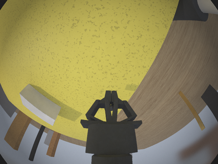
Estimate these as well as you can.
Prompt: Estimate depth: pixel (101, 67). (Unit: centimeters)
Response: 16.0 centimeters

Prompt: Pixel (79, 126) and the box at (39, 104): distance, in centimeters?
Response: 20.7 centimeters

Prompt: Find the depth of the box at (39, 104). (Unit: centimeters)
Response: 18.5 centimeters

Prompt: distance from pixel (55, 136) to pixel (101, 67), in centimeters?
Response: 166.9 centimeters

Prompt: Which is nearer to us in this shot, pixel (64, 27) or pixel (55, 136)?
Response: Pixel (64, 27)

Prompt: How far does the camera sit from pixel (79, 126), in centimeters?
Response: 31.8 centimeters

